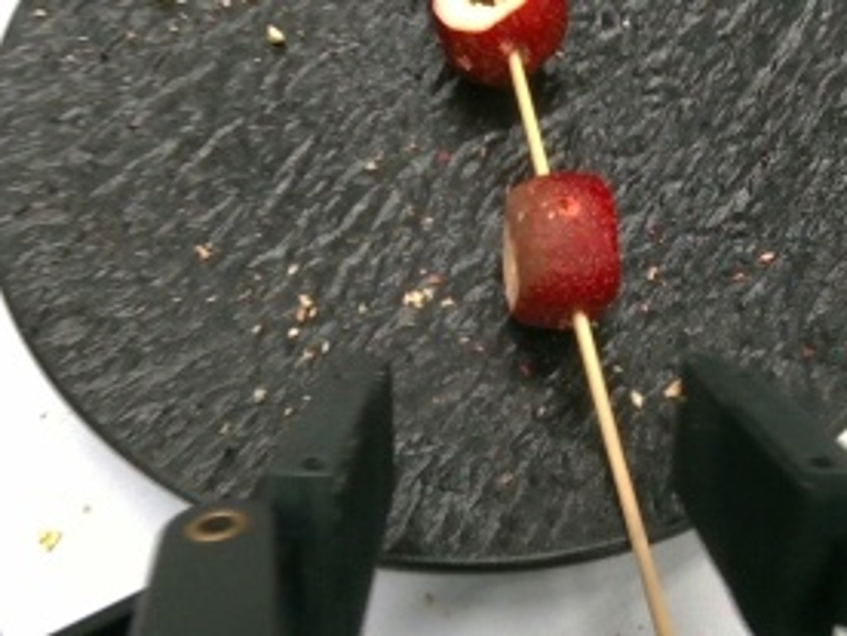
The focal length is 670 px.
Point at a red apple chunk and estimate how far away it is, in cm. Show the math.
Position in the image: (560, 222)
Edges: (561, 173), (561, 327)
Span in the image = 327 - 173 = 154 px
Actual span ~ 2.8 cm
Distance from the camera = focal length * actual span / span in the image = 670 * 2.8 / 154 = 12.2 cm
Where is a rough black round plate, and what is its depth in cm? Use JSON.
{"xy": [243, 185], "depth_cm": 14.7}
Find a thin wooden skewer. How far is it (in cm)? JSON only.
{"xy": [639, 545], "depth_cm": 10.9}
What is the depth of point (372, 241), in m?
0.145
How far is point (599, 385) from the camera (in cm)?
11.9
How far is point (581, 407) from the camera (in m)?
0.128
